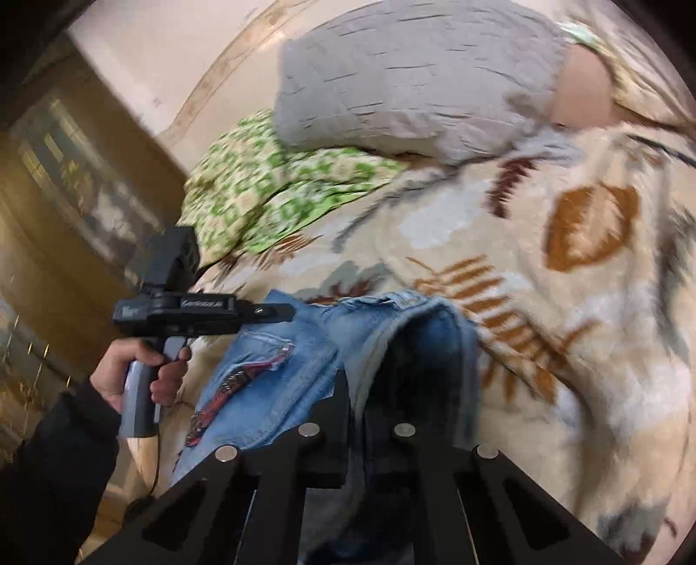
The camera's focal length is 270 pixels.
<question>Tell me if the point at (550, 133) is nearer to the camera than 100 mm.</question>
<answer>nope</answer>
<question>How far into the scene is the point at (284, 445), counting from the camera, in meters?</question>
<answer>0.071 m</answer>
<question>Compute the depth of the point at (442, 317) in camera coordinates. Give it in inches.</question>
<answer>5.6 in</answer>
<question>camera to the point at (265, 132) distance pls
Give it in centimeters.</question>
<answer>48.5 cm</answer>
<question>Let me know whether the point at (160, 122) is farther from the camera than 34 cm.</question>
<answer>yep</answer>
